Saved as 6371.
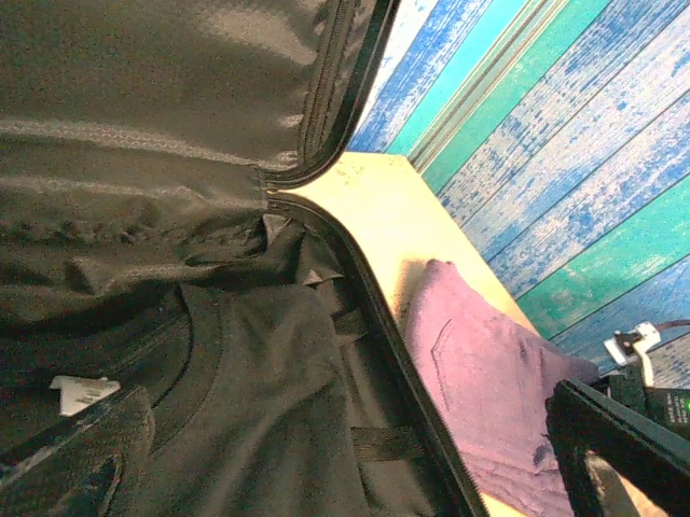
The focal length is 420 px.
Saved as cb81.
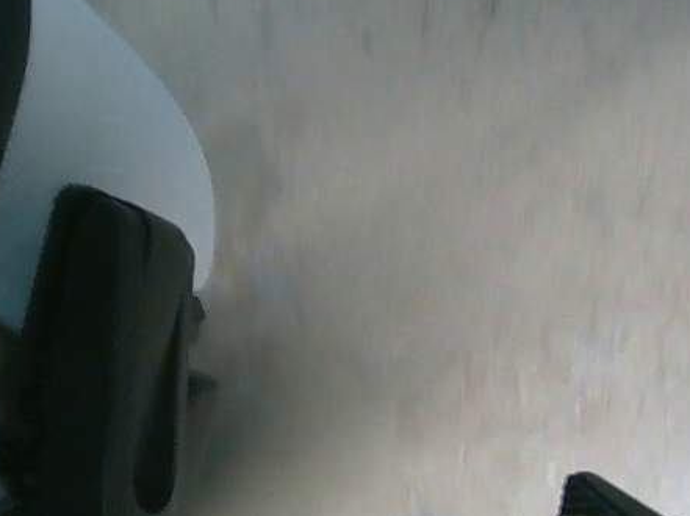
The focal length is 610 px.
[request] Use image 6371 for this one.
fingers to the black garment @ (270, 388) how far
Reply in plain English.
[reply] It measures 205 millimetres.
